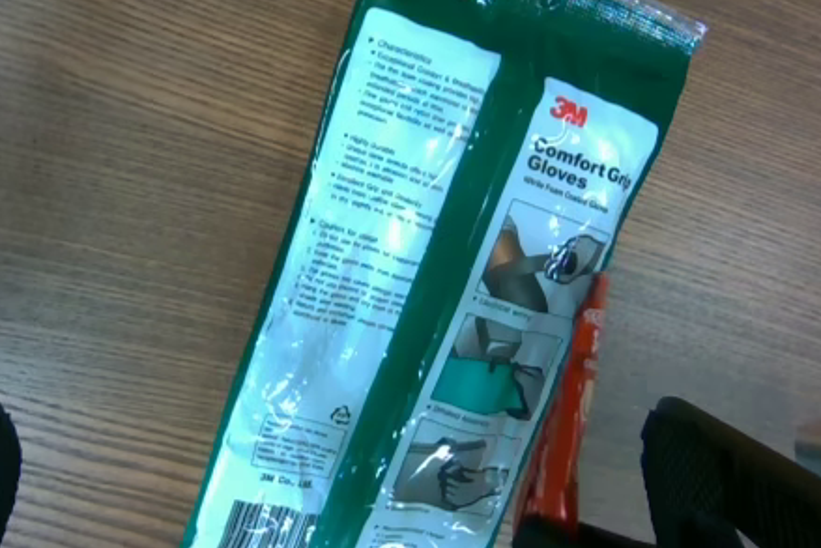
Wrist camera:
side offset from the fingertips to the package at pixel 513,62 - right by 67 mm
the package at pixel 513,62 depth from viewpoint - 224 mm
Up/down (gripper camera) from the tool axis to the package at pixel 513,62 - up
